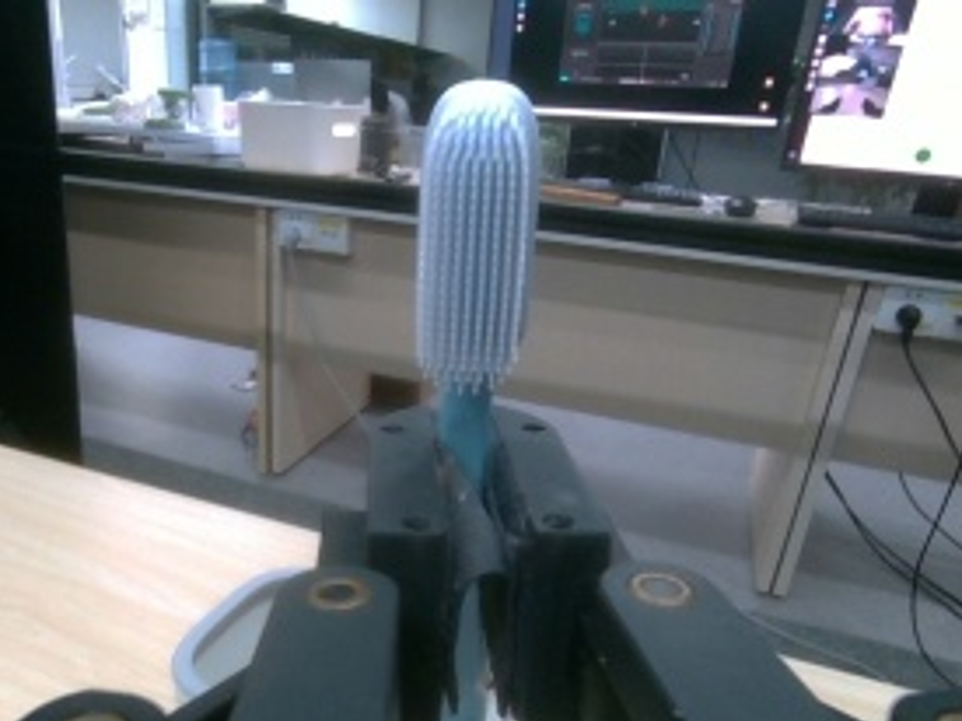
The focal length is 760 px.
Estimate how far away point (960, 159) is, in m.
1.409
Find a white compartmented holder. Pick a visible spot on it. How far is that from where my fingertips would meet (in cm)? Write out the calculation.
Where the fingertips would meet: at (447, 464), depth: about 11.2 cm
White compartmented holder: at (299, 134), depth: about 157.8 cm
Forward = object depth - fingertip depth = 157.8 - 11.2 = 146.6 cm
Right of the fingertips: about -19.2 cm
Down from the fingertips: about -59.9 cm
Straight-line distance = sqrt(forward^2 + right^2 + down^2) = sqrt(146.6^2 + (-19.2)^2 + (-59.9)^2) = 159.5 cm
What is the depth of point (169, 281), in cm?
182.6
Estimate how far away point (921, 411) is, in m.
1.316
